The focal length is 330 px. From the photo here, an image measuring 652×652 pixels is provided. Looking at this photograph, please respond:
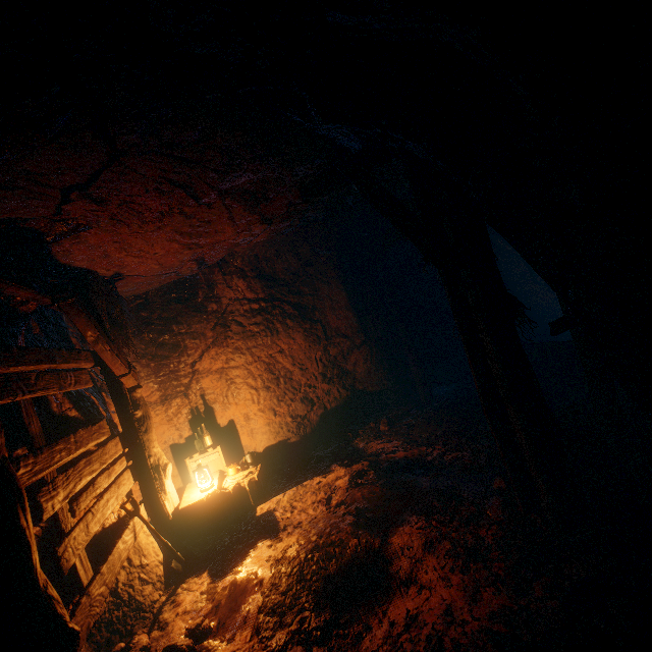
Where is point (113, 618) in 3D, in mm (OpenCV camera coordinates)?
(-2308, 3183, 3543)

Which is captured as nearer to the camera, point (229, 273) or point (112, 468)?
point (112, 468)

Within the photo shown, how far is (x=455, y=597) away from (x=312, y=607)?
53.9 inches

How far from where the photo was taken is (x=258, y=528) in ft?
15.4

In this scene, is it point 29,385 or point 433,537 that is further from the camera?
point 433,537

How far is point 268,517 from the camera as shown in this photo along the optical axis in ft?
16.3

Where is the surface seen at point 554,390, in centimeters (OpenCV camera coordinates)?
(425, 120, 606)

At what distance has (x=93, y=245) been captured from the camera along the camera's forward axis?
4.30 m

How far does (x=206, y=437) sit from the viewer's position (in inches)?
252

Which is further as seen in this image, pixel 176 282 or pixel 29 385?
pixel 176 282

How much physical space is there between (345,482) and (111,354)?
12.8 feet

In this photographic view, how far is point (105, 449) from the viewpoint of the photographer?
13.6 ft

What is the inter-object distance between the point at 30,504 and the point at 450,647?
4108 mm

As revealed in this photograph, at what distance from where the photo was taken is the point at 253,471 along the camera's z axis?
577 cm

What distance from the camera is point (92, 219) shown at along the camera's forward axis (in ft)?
11.8

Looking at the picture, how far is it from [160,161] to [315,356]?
5.41 meters

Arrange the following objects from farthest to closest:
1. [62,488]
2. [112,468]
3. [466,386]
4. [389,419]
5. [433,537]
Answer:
[466,386] → [389,419] → [112,468] → [433,537] → [62,488]

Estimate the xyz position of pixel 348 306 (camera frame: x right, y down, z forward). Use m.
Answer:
(0.55, -0.48, 7.81)

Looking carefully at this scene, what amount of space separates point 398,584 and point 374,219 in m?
6.10

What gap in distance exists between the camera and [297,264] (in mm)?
7586

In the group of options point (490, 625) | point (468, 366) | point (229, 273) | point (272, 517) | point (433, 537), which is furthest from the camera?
point (468, 366)

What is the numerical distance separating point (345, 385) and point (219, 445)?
3272 mm

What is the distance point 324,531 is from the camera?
405cm
